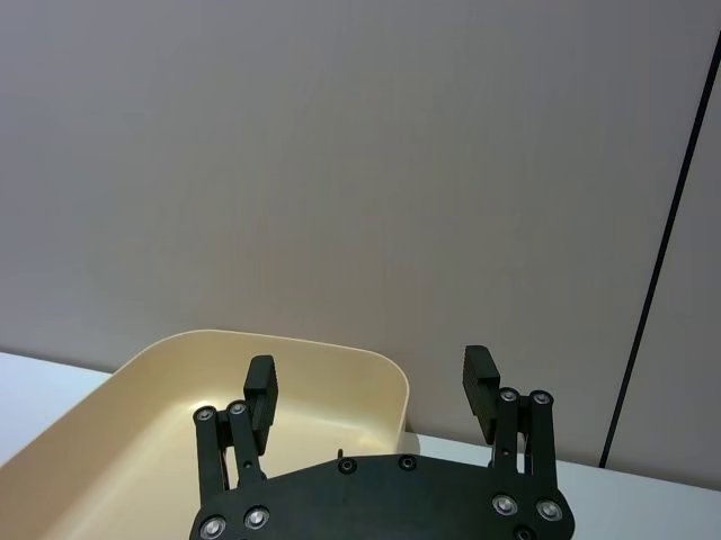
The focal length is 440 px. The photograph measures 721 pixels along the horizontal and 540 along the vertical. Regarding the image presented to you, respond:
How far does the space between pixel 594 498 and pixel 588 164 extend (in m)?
0.26

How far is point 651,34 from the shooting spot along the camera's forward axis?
252mm

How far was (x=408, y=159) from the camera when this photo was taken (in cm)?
31.6

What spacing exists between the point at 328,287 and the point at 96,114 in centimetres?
24.1

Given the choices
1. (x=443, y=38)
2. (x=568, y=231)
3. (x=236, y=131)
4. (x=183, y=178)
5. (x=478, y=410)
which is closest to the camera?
(x=478, y=410)

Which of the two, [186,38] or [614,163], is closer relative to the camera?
[614,163]

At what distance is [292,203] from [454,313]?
15.8cm

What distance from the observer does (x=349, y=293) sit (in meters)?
0.38

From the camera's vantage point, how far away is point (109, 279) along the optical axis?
1.448 feet

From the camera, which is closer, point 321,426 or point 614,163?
point 614,163

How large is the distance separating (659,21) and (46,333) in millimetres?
625

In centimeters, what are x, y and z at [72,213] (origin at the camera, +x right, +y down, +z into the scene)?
(-27.5, -5.4, 41.6)

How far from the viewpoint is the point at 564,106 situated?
277 mm

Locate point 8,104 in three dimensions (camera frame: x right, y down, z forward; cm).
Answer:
(-30.7, -14.4, 38.0)

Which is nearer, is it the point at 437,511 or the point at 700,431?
the point at 437,511

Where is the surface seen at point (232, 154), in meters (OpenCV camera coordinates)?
(-0.103, -0.091, 0.349)

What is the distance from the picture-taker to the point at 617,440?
36.7 cm

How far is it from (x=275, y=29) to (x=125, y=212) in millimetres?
216

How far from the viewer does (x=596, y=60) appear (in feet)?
0.86

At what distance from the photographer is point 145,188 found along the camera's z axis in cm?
38.4

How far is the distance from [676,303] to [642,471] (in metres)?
0.16

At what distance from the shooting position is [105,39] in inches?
13.14

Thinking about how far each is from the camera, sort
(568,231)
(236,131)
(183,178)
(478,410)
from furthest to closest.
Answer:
(183,178) > (236,131) > (568,231) > (478,410)
